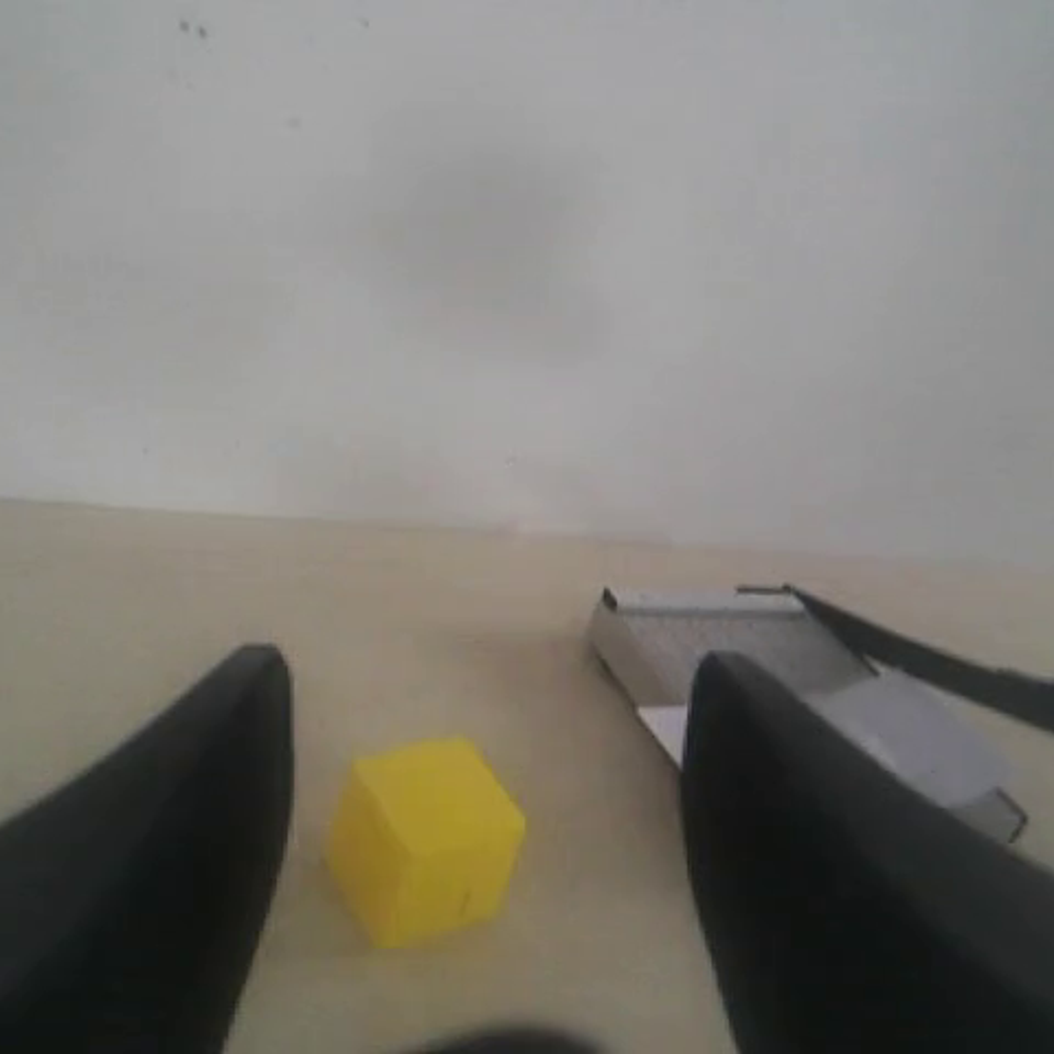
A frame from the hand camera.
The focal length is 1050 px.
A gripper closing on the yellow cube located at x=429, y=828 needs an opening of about 0.089 meters.
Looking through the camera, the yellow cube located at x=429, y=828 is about 0.455 meters away.
